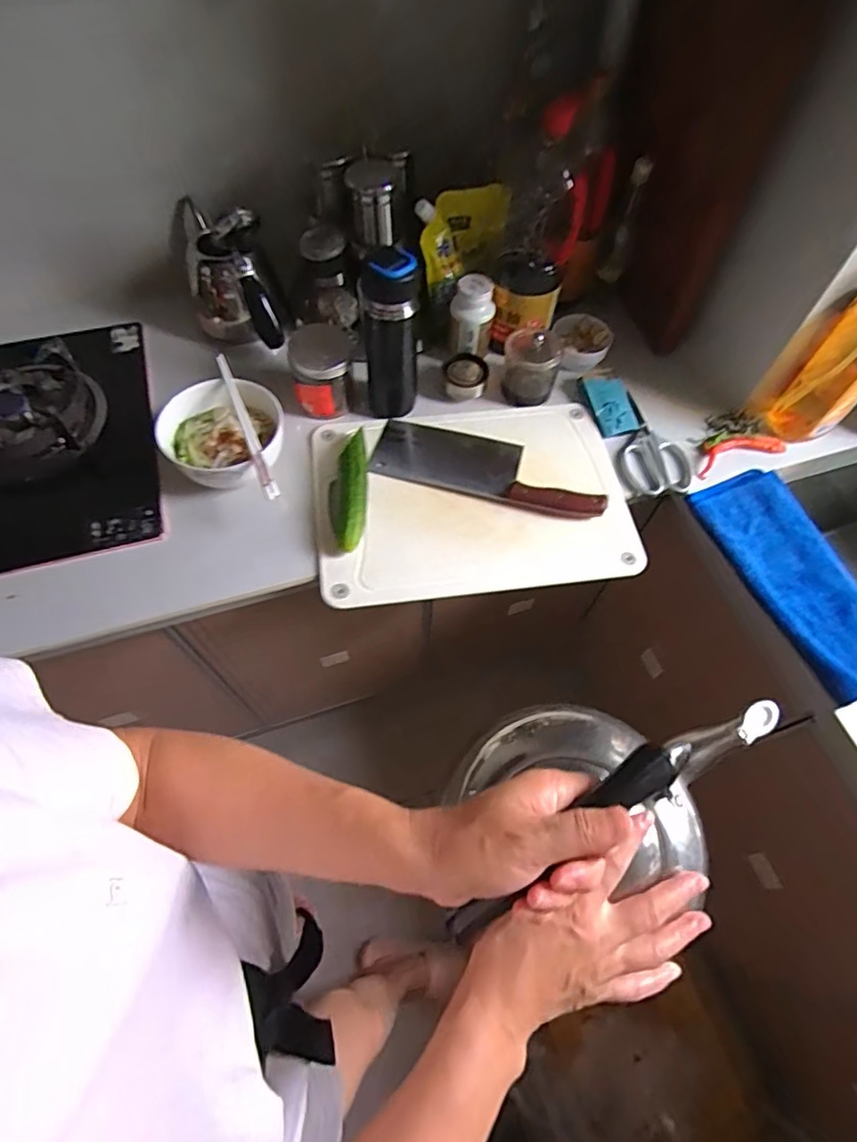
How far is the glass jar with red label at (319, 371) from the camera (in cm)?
77.0
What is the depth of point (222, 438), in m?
0.683
